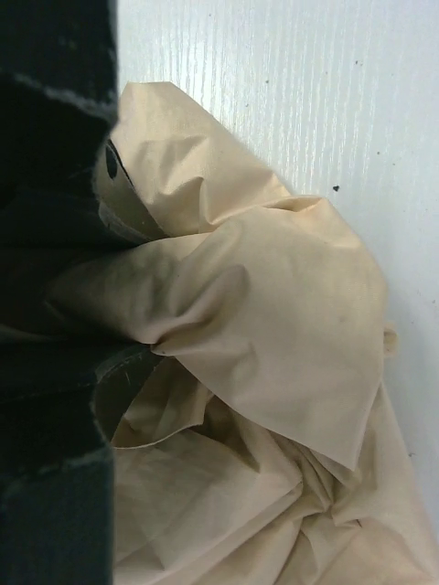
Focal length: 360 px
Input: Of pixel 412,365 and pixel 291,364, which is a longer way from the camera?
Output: pixel 412,365
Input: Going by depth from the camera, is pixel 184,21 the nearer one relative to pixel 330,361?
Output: no
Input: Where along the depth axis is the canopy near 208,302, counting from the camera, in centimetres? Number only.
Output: 10.6
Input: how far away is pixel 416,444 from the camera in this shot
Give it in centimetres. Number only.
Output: 15.6
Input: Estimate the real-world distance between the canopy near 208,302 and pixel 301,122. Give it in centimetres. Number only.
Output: 9.4
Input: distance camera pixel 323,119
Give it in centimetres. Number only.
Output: 14.7
